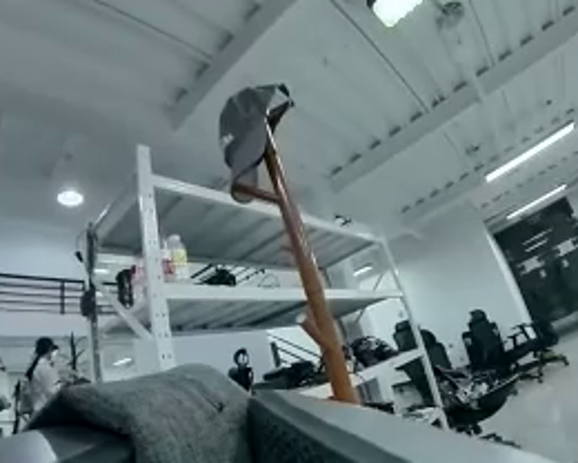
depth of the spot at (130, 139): 200.2 centimetres
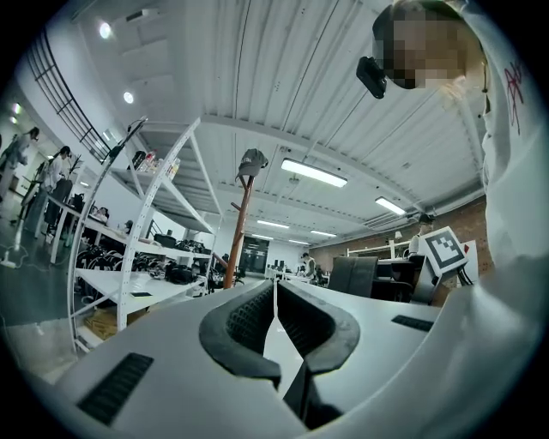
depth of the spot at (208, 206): 217.0 centimetres
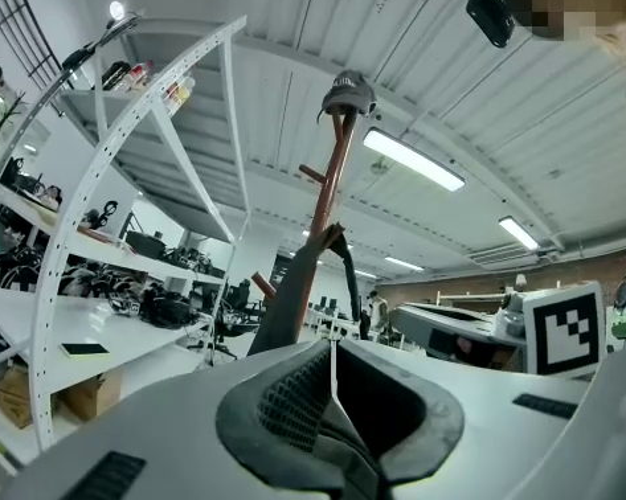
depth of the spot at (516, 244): 279.3 centimetres
